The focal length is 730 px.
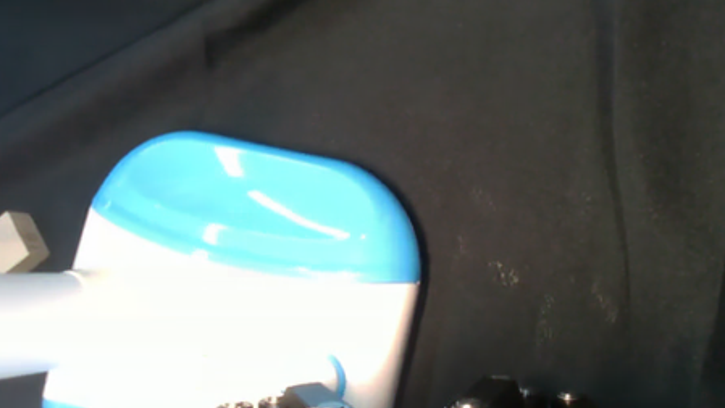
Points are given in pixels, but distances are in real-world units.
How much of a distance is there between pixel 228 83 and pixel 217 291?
0.098 m

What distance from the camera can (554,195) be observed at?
0.285 meters

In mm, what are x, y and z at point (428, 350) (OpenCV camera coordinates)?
(27, 60, 296)

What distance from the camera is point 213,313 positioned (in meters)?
0.299

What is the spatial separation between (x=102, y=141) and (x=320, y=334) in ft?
0.495

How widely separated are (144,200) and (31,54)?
0.370ft

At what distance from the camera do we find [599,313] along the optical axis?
0.275 meters

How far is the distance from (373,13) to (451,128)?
0.207 ft

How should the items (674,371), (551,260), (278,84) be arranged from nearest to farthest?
(674,371), (551,260), (278,84)

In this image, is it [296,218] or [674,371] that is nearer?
[674,371]

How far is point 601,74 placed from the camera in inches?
11.15

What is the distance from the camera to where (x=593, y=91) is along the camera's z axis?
11.16 inches

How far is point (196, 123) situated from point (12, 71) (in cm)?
10.7

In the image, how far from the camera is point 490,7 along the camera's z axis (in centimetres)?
30.2

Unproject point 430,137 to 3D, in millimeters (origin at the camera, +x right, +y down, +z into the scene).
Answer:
(29, -28, 305)

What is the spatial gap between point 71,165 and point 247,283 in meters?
0.124

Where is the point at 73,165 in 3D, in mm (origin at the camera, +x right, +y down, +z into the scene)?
(-138, -19, 362)

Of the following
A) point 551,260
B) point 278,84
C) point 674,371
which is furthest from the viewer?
point 278,84

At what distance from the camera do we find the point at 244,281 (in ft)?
0.980

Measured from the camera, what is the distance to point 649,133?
27.4 cm

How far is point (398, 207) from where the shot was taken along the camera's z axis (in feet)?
0.967

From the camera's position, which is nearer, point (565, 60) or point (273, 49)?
point (565, 60)

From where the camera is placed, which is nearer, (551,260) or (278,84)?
(551,260)
